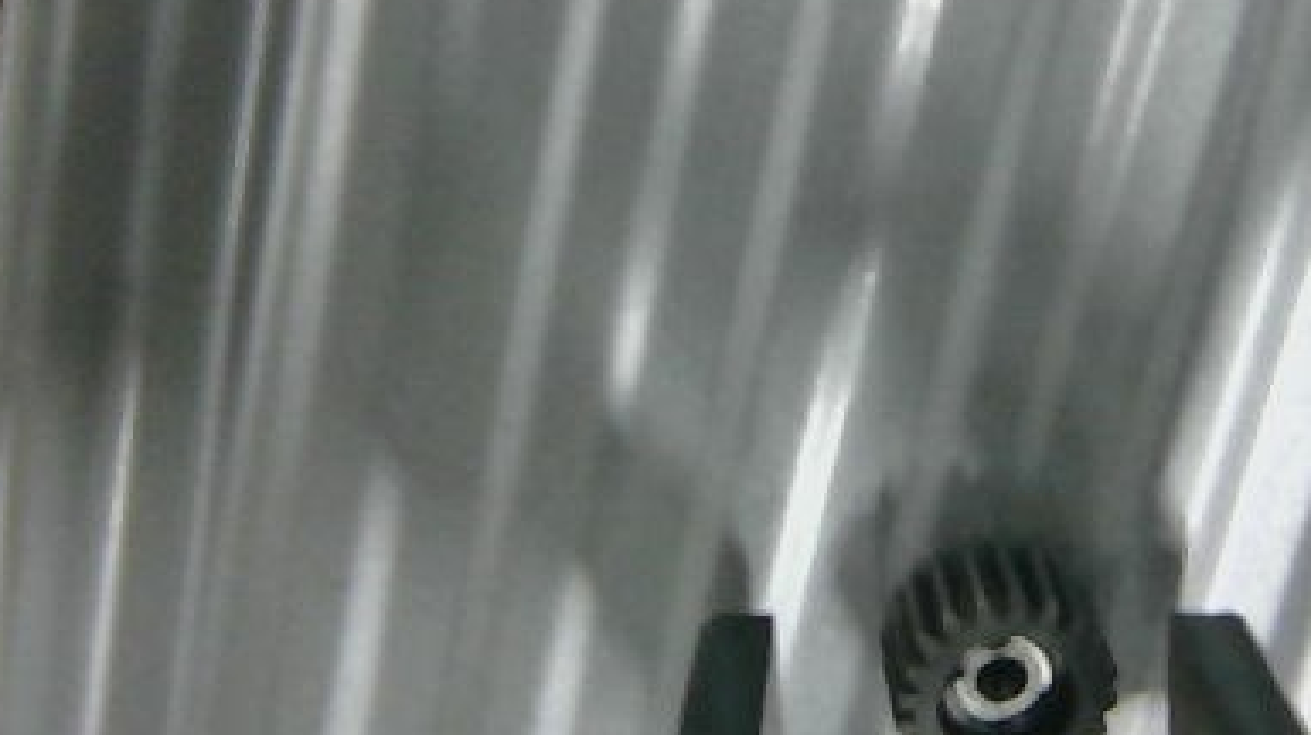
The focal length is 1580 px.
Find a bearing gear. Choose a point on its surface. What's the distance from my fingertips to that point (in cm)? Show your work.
Where the fingertips would meet: at (971, 709), depth ≈ 16.0 cm
Bearing gear: at (996, 651), depth ≈ 14.9 cm
Forward = object depth - fingertip depth = 14.9 - 16.0 = -1.1 cm
Right of the fingertips ≈ 0.1 cm
Down from the fingertips ≈ -1.0 cm
Distance = sqrt(forward^2 + right^2 + down^2) = sqrt((-1.1)^2 + 0.1^2 + (-1.0)^2) = 1.5 cm
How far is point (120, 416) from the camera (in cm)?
14.7
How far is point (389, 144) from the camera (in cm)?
14.3
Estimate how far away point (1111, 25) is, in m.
0.143
